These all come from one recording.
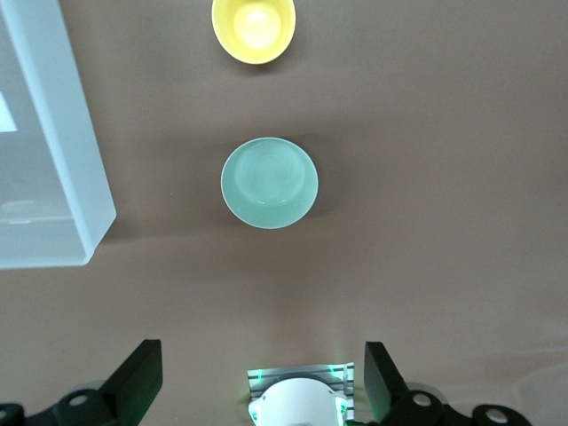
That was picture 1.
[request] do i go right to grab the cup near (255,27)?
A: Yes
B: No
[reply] B: No
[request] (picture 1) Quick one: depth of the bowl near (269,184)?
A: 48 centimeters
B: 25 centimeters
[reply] A: 48 centimeters
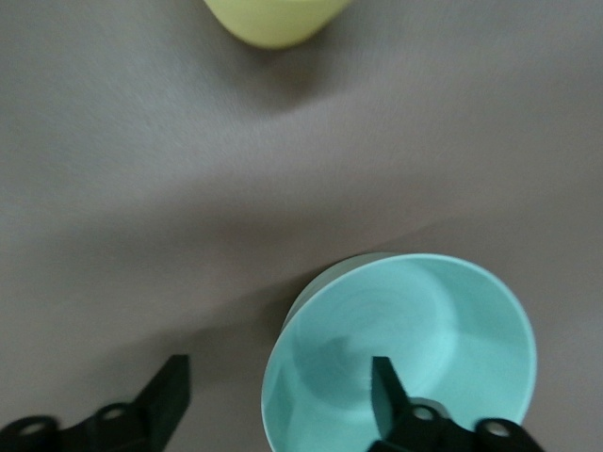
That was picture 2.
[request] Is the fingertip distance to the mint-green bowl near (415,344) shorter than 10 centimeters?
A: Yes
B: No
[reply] A: Yes
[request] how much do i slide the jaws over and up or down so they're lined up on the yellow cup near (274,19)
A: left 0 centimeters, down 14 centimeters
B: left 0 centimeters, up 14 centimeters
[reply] B: left 0 centimeters, up 14 centimeters
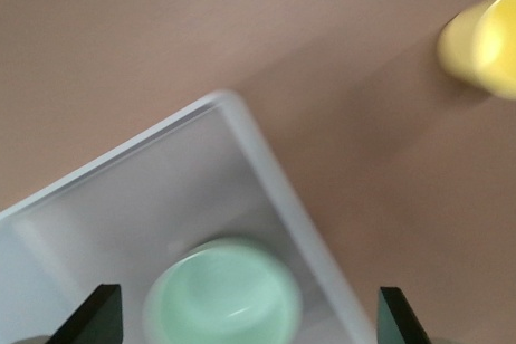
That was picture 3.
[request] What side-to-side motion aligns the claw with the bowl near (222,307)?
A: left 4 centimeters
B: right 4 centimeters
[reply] A: left 4 centimeters
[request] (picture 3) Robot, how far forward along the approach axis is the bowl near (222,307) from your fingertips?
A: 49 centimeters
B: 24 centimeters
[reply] B: 24 centimeters
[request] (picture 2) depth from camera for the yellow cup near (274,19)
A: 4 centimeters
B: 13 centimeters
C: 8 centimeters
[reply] B: 13 centimeters
